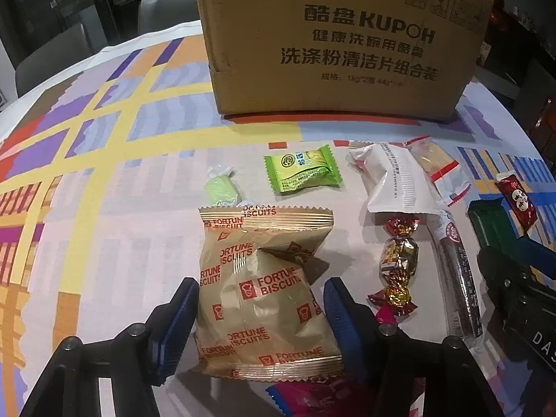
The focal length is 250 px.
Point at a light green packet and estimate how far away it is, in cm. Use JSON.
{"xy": [302, 171], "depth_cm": 14.8}
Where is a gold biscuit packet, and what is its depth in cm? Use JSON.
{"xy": [264, 291], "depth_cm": 8.9}
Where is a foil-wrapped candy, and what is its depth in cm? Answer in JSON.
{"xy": [398, 259], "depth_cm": 10.9}
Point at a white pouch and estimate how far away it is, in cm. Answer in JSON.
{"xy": [396, 183], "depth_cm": 12.0}
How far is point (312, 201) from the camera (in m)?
0.15
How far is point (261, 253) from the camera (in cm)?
9.5
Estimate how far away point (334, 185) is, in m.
0.15
